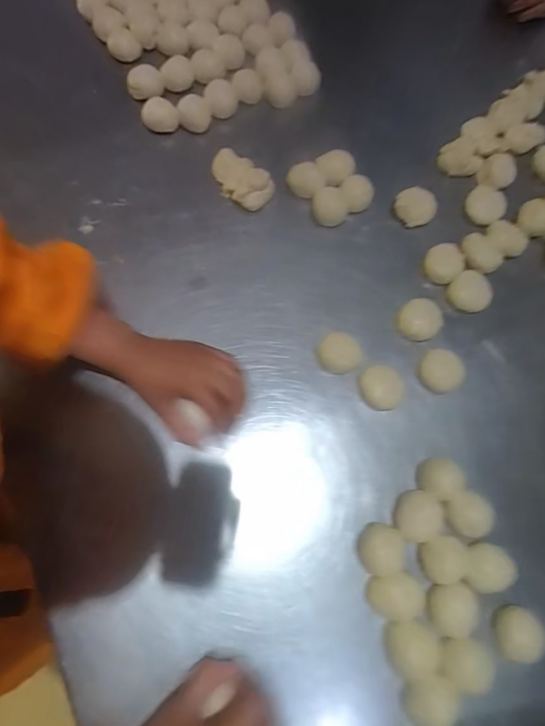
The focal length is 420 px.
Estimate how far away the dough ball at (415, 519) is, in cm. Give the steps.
Endpoints: (417, 489), (417, 543)
Actual size ≈ 5.6 cm
Size in pixels = 543 − 489 = 54 px
Depth = focal length × actual size / size in pixels = 420 × 5.6 / 54 = 43.6 cm
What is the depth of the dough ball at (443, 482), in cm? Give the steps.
Endpoints: (415, 479), (465, 479)
Actual size ≈ 5.3 cm
Size in pixels = 465 − 415 = 50 px
Depth = focal length × actual size / size in pixels = 420 × 5.3 / 50 = 44.5 cm
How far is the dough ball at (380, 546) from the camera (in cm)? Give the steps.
Endpoints: (380, 523), (380, 576)
Actual size ≈ 5.2 cm
Size in pixels = 576 − 523 = 53 px
Depth = focal length × actual size / size in pixels = 420 × 5.2 / 53 = 41.2 cm
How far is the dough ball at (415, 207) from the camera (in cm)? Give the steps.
Endpoints: (392, 207), (437, 207)
Actual size ≈ 5.8 cm
Size in pixels = 437 − 392 = 45 px
Depth = focal length × actual size / size in pixels = 420 × 5.8 / 45 = 54.1 cm
